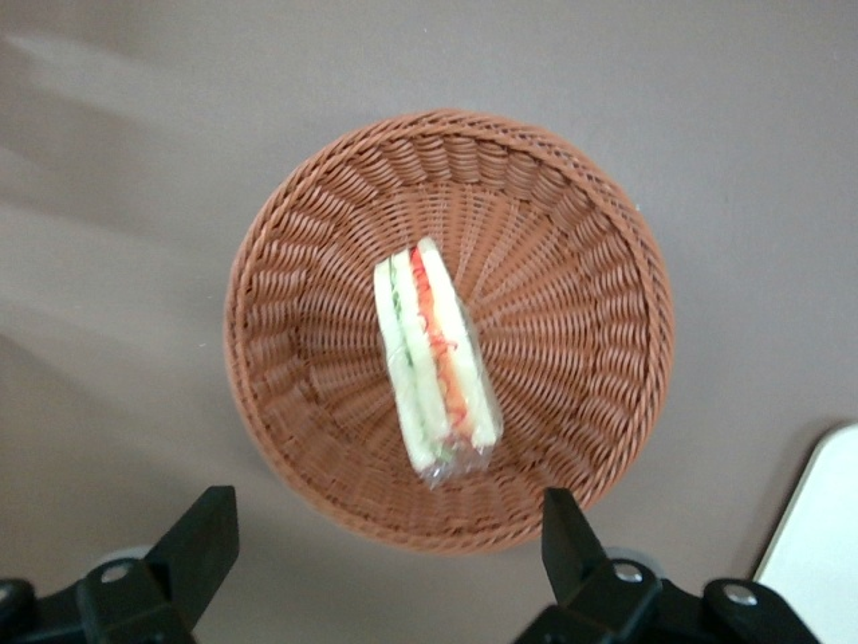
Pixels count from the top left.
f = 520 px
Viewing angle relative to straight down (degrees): 9
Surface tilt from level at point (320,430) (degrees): 55
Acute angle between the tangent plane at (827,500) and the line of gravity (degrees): 88
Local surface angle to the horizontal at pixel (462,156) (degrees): 60
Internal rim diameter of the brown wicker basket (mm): 273
